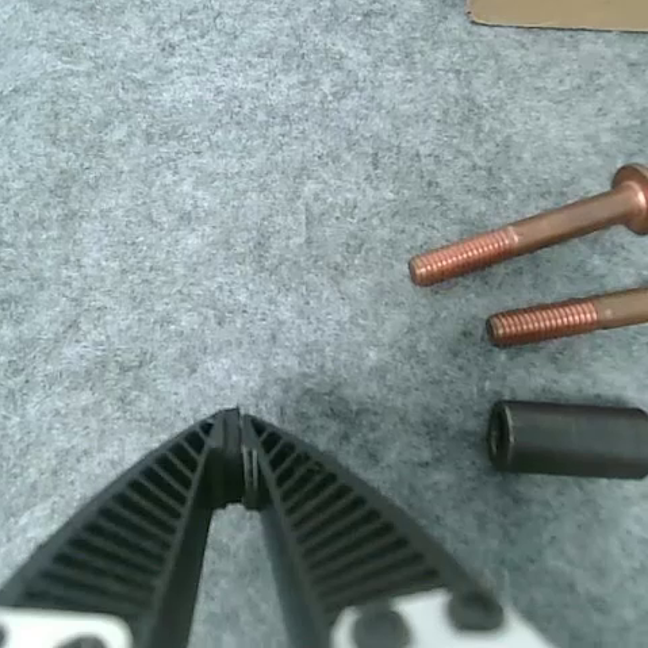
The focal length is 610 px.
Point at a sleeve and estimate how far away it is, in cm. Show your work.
Pixel: (572, 437)
Opposite edges: (569, 475), (573, 403)
Apparent span = √((573 − 569)² + (475 − 403)²) = 72 px
True span ≈ 1.7 cm
Depth = focal length × true span / apparent span = 610 × 1.7 / 72 = 14.4 cm
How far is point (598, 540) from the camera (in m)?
0.150
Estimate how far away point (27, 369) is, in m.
0.175
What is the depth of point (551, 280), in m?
0.175
